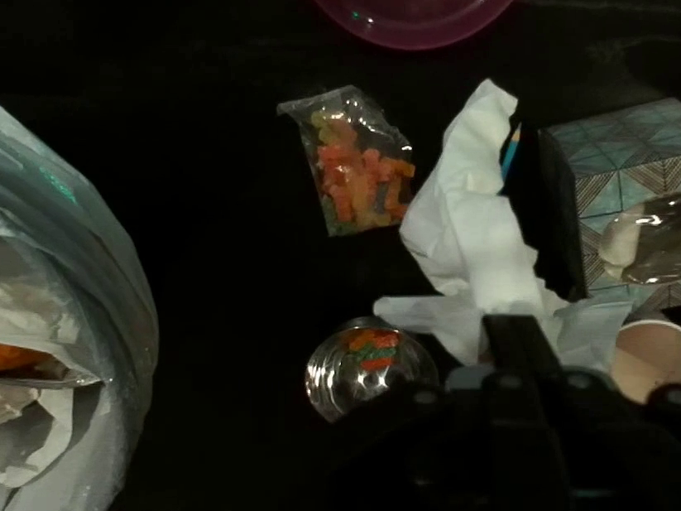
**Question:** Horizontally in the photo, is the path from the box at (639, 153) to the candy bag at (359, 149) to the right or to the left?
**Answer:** left

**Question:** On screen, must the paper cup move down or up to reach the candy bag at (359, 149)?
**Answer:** up

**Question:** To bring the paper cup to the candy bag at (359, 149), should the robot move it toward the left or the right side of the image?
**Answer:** left

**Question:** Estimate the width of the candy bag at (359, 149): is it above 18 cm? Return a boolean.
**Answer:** false

